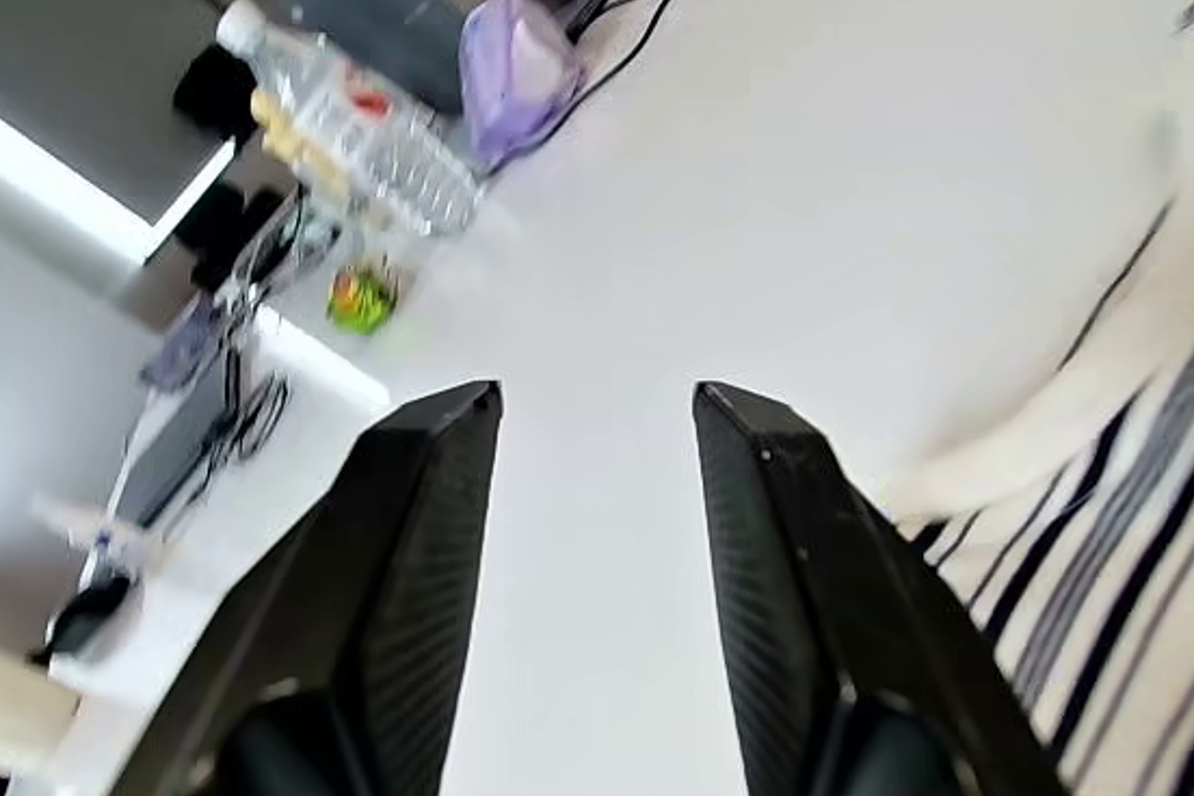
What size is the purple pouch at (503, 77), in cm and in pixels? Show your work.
Physical size ~ 11.3 cm
Edge pixels: (464, 101), (568, 39)
Size in the image = sqrt((568 - 464)**2 + (101 - 39)**2) = 121 px
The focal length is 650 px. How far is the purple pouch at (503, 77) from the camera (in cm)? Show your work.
Depth = focal length * physical size / size in the image = 650 * 11.3 / 121 = 60.7 cm
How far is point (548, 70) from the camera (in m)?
0.549
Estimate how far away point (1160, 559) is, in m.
0.135
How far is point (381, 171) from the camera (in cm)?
52.6
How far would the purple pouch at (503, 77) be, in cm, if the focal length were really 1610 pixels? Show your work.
Depth = focal length * physical size / size in the image = 1610 * 11.3 / 121 = 150.4 cm
